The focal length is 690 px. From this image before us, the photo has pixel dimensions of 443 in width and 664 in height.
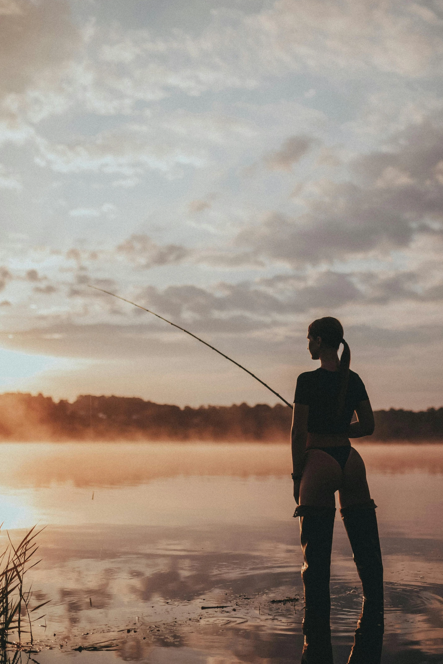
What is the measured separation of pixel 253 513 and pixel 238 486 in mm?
6877

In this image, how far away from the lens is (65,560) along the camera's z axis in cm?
811

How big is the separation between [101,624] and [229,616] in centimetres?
98

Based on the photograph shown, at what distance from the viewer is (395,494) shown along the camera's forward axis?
57.6 ft

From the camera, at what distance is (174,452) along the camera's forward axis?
59.6 metres

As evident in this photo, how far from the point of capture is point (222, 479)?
75.3 ft

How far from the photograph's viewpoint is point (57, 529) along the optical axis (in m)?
10.8

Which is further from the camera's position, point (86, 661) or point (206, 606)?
point (206, 606)

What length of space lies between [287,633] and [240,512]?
28.5 feet

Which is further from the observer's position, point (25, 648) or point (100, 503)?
point (100, 503)

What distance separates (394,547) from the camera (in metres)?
9.19

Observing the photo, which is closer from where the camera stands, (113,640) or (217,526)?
(113,640)

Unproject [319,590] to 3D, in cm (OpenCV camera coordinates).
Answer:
(65, 172, 461)

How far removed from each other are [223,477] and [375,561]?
19343 mm

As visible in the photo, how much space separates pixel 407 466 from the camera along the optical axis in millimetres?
34253

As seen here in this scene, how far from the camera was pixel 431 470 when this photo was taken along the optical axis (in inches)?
1191

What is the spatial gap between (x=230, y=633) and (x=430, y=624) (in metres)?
1.48

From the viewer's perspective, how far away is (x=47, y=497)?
53.3ft

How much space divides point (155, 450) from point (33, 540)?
61.2 metres

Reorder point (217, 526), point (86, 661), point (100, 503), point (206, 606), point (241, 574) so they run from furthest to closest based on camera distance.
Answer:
point (100, 503) > point (217, 526) > point (241, 574) > point (206, 606) > point (86, 661)

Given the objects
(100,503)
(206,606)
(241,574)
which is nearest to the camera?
(206,606)

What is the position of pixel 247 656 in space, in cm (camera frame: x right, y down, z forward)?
(17, 203, 434)

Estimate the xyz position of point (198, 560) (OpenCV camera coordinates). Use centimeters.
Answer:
(-27, 272, 824)
